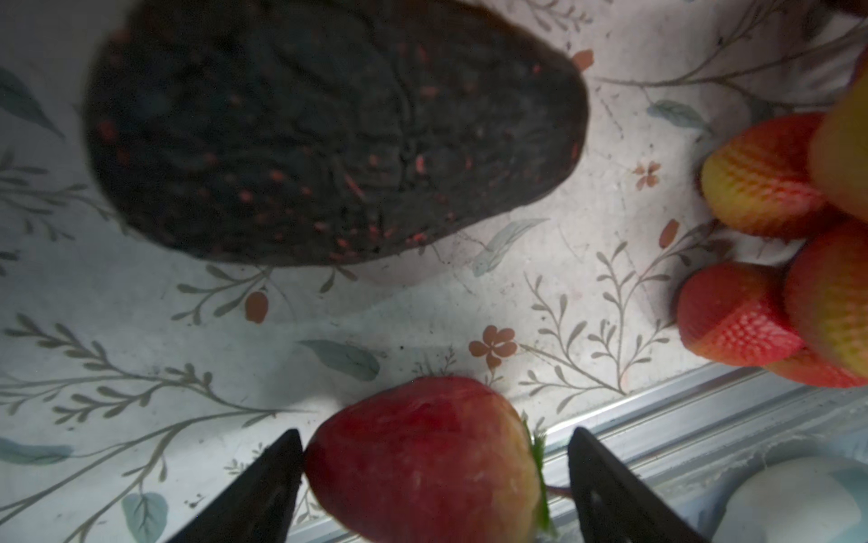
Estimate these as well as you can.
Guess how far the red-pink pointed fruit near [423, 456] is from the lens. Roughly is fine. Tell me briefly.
Depth: 9 centimetres.
